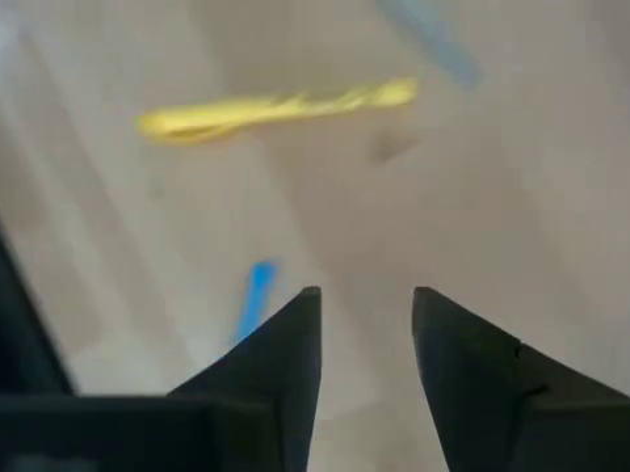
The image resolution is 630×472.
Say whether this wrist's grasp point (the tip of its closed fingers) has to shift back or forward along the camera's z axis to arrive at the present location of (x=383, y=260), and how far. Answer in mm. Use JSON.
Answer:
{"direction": "forward", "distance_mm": 81}

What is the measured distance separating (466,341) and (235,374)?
4.0 cm

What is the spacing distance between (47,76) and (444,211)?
0.762ft

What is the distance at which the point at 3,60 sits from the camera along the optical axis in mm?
258

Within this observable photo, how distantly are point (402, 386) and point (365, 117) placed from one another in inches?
4.82

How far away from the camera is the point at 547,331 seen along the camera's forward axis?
16.8 cm

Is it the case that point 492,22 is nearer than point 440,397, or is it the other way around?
point 440,397

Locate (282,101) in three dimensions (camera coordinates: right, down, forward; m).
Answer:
(-0.014, -0.060, 0.190)

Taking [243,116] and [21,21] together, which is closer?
[243,116]

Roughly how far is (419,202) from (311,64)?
0.256 feet

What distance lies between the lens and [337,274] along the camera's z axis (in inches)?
7.81

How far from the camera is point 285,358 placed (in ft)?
0.22

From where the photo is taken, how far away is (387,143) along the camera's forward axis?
18.3 cm

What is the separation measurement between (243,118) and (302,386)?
0.15 metres

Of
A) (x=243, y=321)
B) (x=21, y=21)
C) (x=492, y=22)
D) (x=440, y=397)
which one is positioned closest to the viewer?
(x=440, y=397)

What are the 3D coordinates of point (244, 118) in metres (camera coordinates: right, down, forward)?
(-0.032, -0.054, 0.196)

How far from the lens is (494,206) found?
0.17 meters

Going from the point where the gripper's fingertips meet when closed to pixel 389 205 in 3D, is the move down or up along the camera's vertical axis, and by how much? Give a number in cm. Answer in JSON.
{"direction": "up", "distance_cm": 3.2}

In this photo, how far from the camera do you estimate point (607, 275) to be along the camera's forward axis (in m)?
0.16

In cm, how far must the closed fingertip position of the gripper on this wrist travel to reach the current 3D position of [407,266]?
8.2

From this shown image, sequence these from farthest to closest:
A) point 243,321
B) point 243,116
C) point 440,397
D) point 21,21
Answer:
point 21,21
point 243,321
point 243,116
point 440,397

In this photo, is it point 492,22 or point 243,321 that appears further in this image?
point 243,321

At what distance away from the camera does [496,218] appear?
0.17 meters

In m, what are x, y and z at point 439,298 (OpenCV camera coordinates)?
(0.027, 0.014, 0.093)

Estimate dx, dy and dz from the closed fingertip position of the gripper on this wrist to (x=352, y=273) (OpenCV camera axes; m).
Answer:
(0.002, -0.001, 0.087)

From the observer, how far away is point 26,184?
0.867ft

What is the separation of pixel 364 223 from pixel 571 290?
8.8 centimetres
